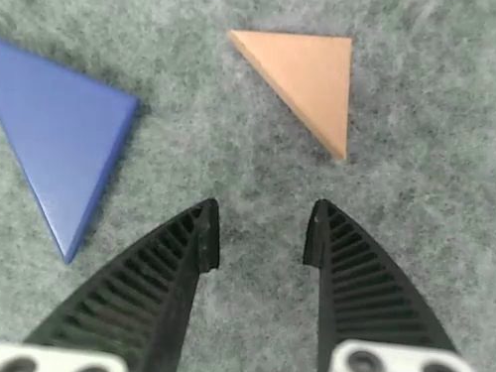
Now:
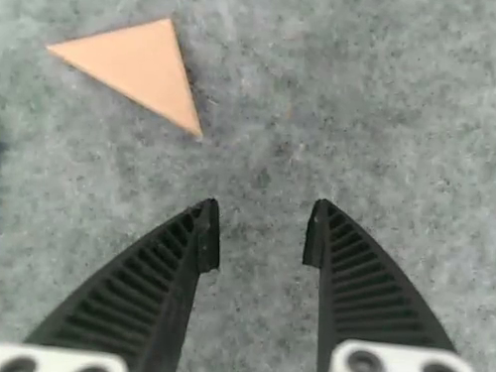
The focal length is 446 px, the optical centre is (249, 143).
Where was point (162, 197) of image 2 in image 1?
[280, 205]
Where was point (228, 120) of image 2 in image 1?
[364, 150]
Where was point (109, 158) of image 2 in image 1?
[245, 153]
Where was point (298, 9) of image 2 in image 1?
[461, 65]
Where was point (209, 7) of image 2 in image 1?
[381, 37]
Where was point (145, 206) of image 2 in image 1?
[263, 209]
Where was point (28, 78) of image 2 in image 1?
[191, 52]
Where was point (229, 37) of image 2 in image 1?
[389, 71]
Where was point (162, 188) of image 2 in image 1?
[283, 196]
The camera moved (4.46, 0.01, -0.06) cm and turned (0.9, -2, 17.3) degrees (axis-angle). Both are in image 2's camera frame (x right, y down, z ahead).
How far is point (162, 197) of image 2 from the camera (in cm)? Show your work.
Same point in image 1: (280, 205)
Lens distortion: small
Corrected for the turn = (280, 205) rotated by (-0.9, 2, -17.3) degrees = (314, 198)
Disparity in x = 314 - 162 = 152 px
Pixels from centre = 314 - 249 = 65 px
Depth = (focal length * move right - pixels from centre * move ahead) / disparity = (446 * 4.46 - 65 * (-0.06)) / 152 = (1989.16 - (-3.9)) / 152 = 1993.06 / 152 = 13.1 cm
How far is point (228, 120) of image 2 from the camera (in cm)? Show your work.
Same point in image 1: (364, 150)
Lens distortion: small
Corrected for the turn = (364, 150) rotated by (-0.9, 2, -17.3) degrees = (378, 120)
Disparity in x = 378 - 228 = 150 px
Pixels from centre = 378 - 249 = 129 px
Depth = (focal length * move right - pixels from centre * move ahead) / disparity = (446 * 4.46 - 129 * (-0.06)) / 150 = (1989.16 - (-7.74)) / 150 = 1996.9 / 150 = 13.3 cm
